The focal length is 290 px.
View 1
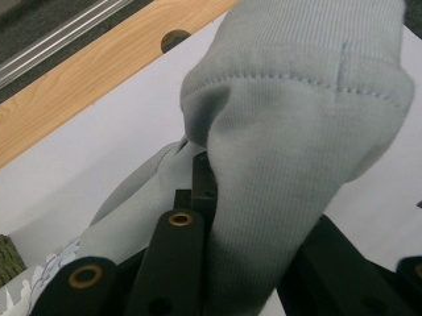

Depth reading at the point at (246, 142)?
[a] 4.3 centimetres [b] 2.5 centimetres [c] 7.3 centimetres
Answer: c
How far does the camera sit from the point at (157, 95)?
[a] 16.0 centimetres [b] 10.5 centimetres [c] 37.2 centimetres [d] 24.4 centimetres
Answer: c
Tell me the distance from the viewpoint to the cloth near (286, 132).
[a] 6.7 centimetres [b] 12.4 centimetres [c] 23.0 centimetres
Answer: a
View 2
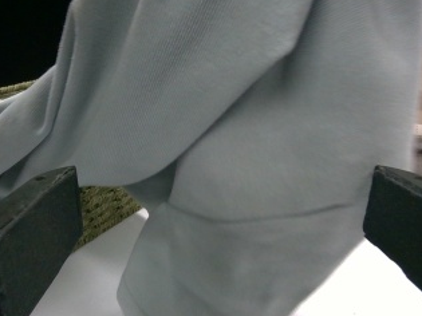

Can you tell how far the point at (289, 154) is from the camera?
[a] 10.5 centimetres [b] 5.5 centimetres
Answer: a
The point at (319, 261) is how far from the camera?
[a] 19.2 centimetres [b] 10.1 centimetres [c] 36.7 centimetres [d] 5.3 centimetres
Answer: b
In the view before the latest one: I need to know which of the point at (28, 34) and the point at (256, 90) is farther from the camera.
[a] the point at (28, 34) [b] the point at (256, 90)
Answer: a
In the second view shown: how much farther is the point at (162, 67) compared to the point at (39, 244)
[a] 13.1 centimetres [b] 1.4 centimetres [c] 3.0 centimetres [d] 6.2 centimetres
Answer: c
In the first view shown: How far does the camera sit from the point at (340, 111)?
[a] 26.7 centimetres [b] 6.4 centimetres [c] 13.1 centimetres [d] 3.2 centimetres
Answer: b
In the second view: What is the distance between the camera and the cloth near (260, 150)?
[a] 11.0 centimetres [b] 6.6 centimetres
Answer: a
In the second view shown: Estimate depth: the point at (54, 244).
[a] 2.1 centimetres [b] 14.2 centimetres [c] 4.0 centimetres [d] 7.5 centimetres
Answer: d
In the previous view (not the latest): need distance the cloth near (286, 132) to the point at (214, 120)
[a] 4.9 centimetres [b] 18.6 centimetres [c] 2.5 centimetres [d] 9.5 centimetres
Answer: c
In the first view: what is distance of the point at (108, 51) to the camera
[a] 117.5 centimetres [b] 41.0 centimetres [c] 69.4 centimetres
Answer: b
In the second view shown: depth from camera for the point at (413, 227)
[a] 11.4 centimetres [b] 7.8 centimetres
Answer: b
